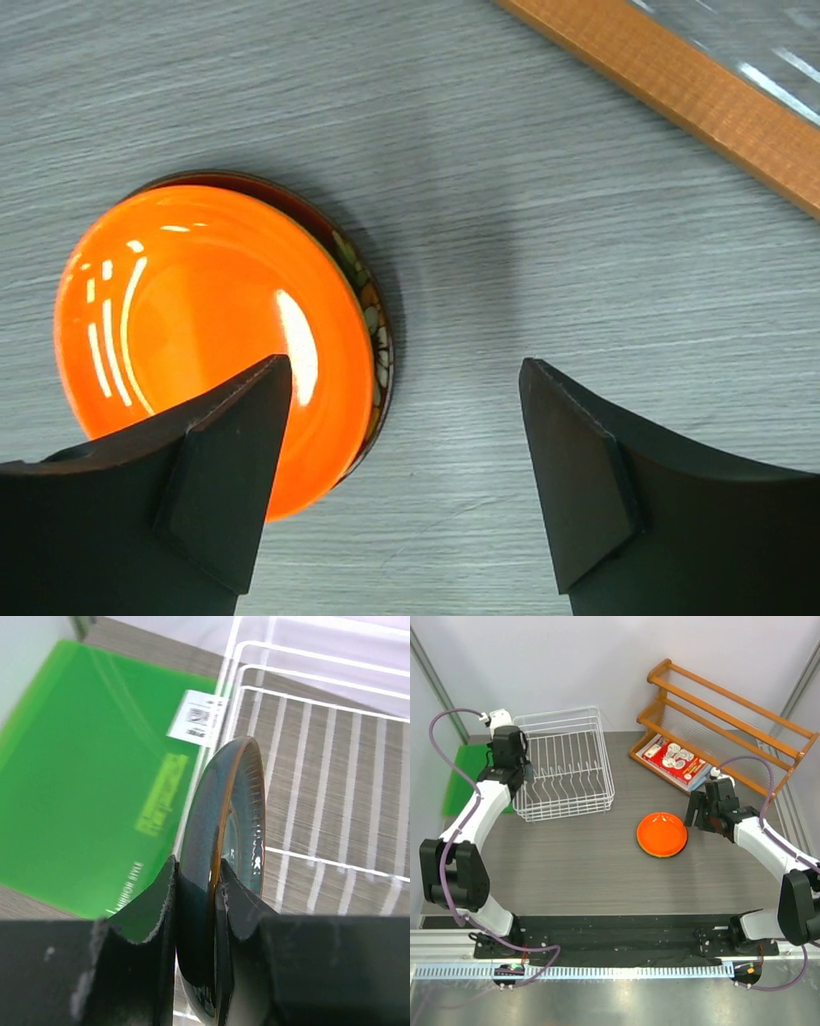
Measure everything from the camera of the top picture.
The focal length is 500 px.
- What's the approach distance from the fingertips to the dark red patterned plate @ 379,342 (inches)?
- 1.6in
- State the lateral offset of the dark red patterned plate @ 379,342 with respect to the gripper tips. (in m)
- Left by 0.011m
